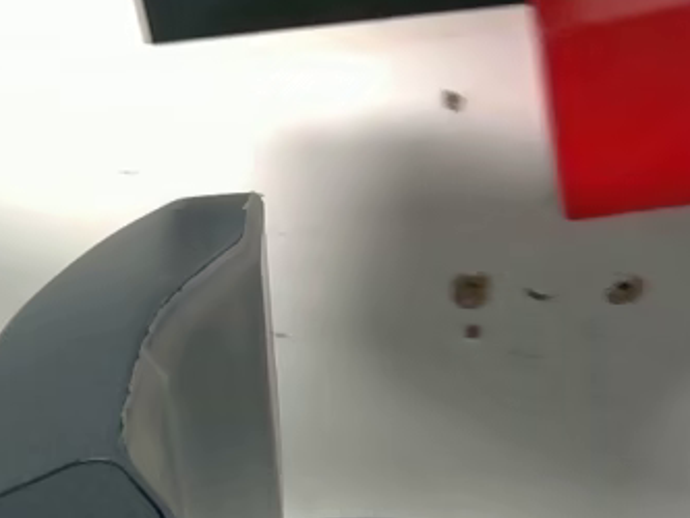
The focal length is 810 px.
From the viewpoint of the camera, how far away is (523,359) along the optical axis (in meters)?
0.241

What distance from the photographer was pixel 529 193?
0.693 ft

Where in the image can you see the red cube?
[662,69]

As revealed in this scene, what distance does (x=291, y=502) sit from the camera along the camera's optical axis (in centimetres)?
29.0

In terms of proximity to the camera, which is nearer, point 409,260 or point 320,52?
point 320,52

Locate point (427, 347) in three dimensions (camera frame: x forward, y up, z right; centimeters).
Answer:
(24.3, -2.6, 2.4)

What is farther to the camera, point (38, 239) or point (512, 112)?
point (38, 239)

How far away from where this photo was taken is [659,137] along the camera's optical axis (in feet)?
0.530

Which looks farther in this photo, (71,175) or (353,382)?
(353,382)

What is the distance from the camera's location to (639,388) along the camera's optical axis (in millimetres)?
242

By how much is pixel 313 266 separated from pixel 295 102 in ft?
0.163

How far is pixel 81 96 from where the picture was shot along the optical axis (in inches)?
8.24

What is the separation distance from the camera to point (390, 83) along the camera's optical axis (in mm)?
199

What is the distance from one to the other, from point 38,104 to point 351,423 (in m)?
0.138

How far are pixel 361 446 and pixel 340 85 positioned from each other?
12.6 centimetres

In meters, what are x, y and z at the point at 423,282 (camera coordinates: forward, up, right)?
(0.230, -0.007, 0.021)

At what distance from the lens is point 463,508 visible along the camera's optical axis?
0.920 ft

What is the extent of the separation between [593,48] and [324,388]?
14.1 cm
